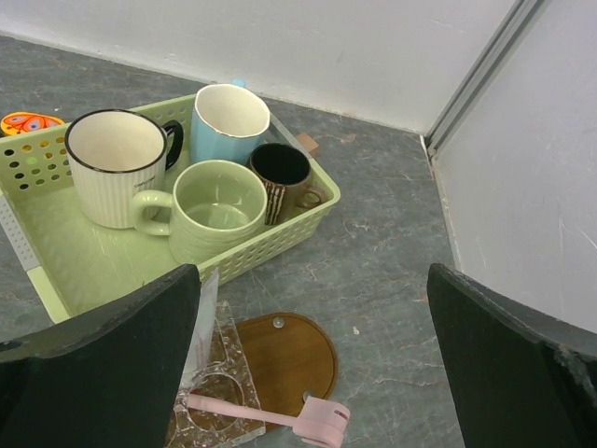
Input: Can you tell how far the point at x=139, y=230 is from the camera? I need it in inches.
Output: About 16.9 inches.
Input: Is the point at x=454, y=322 nearer the camera than the point at x=406, y=170, or is it the reverse?
Output: Should be the point at x=454, y=322.
Input: Give an estimate of the distance between the point at x=406, y=170 and the point at x=461, y=244. I need it in inches.
Output: Around 5.6 inches, point to point.
Input: Checking: how far is the point at x=21, y=421 from my camera right now? I need it in inches.
Output: That's 2.5 inches.
Input: Which sits in front relative to the camera, the point at x=564, y=285 or the point at x=461, y=244?
Output: The closer one is the point at x=564, y=285.
